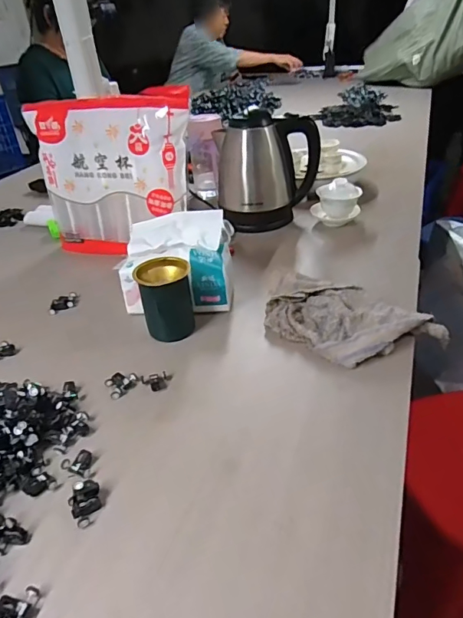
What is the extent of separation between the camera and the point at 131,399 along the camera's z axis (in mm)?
551

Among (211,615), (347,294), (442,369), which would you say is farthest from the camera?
(442,369)

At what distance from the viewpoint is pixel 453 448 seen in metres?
0.763

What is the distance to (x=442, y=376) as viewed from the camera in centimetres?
103.4

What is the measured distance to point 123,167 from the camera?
791 millimetres

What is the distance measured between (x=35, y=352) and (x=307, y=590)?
47.2 cm

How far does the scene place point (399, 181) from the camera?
1139mm

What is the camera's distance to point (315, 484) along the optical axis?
0.435m

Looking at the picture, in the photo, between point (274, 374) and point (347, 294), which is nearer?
point (274, 374)

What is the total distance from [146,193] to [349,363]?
467mm

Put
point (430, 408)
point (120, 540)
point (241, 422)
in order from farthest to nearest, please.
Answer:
point (430, 408), point (241, 422), point (120, 540)

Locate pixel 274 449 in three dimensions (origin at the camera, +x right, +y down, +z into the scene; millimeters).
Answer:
(44, 147, 470)

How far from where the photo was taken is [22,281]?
2.700ft

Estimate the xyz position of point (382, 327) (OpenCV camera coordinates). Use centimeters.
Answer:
(19.5, 2.4, 58.3)

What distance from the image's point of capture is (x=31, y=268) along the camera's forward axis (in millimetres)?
876

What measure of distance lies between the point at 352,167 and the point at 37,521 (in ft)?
3.256

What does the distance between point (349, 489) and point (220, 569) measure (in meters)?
0.138

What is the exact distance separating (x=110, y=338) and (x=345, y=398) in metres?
0.340

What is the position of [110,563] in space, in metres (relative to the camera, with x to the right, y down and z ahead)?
(-0.105, 0.220, 0.389)

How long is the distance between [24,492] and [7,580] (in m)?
0.084

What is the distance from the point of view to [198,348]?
24.36 inches

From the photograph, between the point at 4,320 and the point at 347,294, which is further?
the point at 4,320

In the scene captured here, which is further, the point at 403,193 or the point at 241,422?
the point at 403,193
